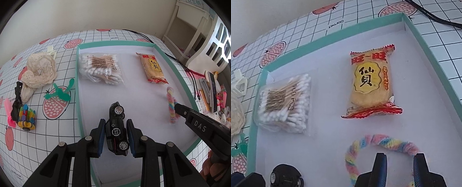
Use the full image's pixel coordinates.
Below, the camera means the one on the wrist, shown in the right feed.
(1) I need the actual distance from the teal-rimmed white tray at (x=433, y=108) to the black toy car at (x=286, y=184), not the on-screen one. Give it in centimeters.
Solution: 15.8 centimeters
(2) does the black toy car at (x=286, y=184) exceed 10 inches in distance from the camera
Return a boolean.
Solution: false
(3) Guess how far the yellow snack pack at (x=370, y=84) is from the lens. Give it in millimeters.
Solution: 176 millimeters
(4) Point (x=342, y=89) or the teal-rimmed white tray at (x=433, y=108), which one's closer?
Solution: the teal-rimmed white tray at (x=433, y=108)
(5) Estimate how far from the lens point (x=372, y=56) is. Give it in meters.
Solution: 0.200 meters
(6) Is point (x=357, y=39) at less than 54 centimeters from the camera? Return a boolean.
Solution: true
